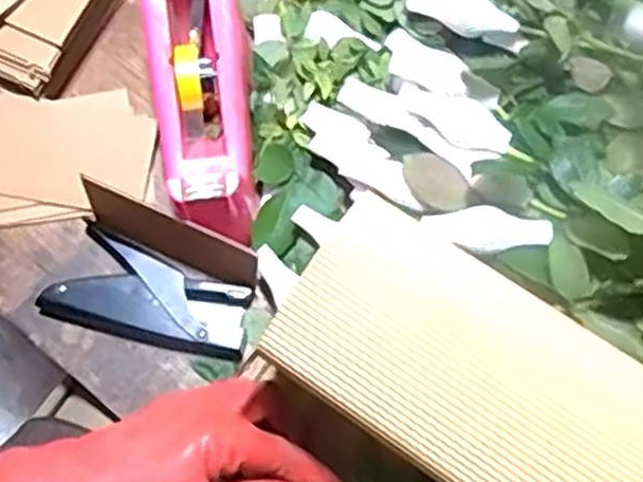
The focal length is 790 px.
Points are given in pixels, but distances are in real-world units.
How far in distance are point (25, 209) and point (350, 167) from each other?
25.6 centimetres

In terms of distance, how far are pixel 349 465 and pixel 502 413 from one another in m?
0.142

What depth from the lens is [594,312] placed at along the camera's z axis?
1.755ft

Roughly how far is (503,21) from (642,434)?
0.334 meters

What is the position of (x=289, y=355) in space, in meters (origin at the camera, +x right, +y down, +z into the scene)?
(-0.017, 0.058, 0.407)

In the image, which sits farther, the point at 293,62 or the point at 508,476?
the point at 293,62

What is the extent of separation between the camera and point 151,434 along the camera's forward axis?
0.453 meters

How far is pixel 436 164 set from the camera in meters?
0.551

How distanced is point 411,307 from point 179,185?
18.4 centimetres

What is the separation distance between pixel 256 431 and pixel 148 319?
15.0cm

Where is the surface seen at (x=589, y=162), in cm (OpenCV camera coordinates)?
(17.9, -5.4, 53.8)

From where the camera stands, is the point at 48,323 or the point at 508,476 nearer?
the point at 508,476

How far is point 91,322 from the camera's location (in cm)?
57.4

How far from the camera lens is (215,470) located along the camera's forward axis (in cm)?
44.2

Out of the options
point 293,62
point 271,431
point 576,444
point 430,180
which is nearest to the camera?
point 576,444

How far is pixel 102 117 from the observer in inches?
23.79

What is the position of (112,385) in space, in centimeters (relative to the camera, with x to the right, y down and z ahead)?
(-15.4, 10.5, 58.1)

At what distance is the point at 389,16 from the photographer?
63.9cm

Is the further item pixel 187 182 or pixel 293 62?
pixel 293 62

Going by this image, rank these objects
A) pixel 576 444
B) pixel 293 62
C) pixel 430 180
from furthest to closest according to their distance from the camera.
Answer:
1. pixel 293 62
2. pixel 430 180
3. pixel 576 444

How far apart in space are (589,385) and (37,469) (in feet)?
0.971

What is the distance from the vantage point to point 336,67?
24.39 inches

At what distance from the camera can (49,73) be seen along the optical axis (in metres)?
0.580
